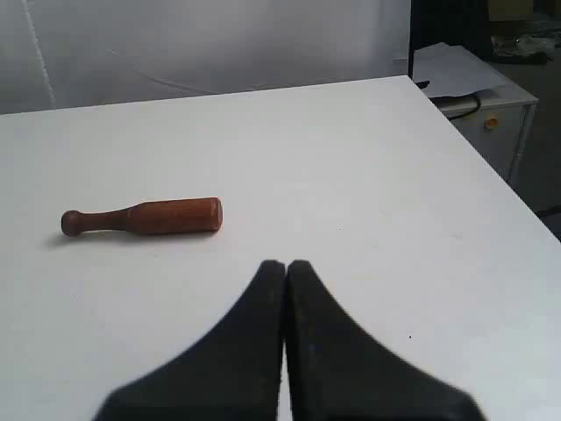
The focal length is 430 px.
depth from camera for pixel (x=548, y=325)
Pixel (x=548, y=325) sits about 31.0 centimetres away.

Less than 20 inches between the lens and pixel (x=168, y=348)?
Yes

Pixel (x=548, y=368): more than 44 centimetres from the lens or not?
No

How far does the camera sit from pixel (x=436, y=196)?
Approximately 44.0 centimetres.

